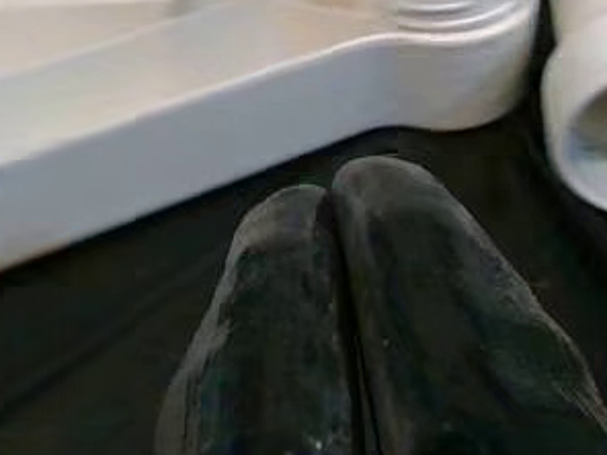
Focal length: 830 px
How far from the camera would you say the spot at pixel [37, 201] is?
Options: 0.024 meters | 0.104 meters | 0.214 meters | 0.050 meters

0.214 meters

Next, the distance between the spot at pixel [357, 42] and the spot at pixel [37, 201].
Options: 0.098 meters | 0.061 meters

0.098 meters

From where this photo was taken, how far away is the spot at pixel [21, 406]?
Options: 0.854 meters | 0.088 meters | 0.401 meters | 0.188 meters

0.188 meters

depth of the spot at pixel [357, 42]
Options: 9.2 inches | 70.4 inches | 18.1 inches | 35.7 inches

9.2 inches

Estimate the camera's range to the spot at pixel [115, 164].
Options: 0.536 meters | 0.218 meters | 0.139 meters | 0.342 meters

0.218 meters

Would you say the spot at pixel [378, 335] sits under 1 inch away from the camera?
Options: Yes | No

No

